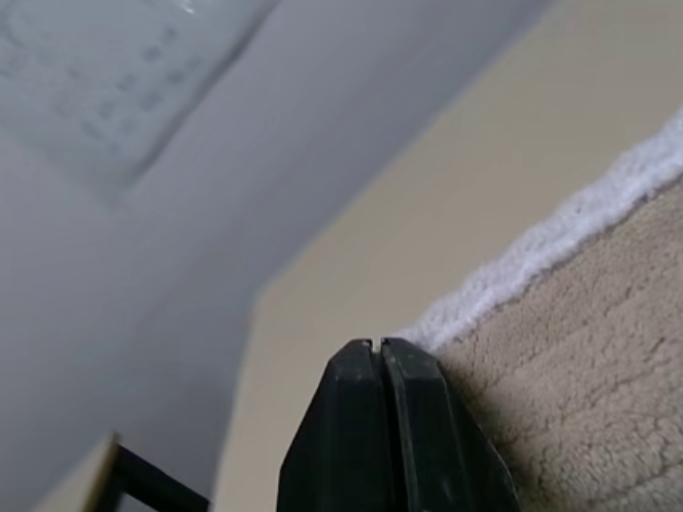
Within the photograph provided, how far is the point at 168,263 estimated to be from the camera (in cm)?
126.9

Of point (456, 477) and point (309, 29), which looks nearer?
point (456, 477)

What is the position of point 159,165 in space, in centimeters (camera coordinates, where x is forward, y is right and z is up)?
(117.9, -34.2, 16.9)

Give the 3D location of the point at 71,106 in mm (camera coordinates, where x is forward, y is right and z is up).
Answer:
(1131, -488, 270)

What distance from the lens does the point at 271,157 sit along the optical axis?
116.5 cm

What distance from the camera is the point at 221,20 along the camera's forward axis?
1066mm

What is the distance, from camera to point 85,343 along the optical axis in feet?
4.462

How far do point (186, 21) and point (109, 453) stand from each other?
798 millimetres

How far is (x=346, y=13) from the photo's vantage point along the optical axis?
105.0 centimetres

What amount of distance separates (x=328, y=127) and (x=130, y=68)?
1.184ft

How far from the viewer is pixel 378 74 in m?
1.091

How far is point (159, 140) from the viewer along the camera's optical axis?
115.8 centimetres

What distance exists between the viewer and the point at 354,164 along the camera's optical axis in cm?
116.3

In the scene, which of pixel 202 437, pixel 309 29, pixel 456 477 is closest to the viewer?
pixel 456 477

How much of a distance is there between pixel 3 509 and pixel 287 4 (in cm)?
145.7

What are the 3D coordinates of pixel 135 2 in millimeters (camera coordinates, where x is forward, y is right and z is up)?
(1056, -344, 422)

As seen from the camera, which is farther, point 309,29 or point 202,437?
point 202,437

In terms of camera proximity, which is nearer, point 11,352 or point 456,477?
point 456,477

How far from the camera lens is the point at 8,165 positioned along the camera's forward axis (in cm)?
117.9

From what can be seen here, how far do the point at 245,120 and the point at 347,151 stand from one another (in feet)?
0.628

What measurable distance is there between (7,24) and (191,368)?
763mm

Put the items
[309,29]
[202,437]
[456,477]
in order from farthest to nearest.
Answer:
[202,437] → [309,29] → [456,477]

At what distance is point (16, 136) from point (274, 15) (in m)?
0.531
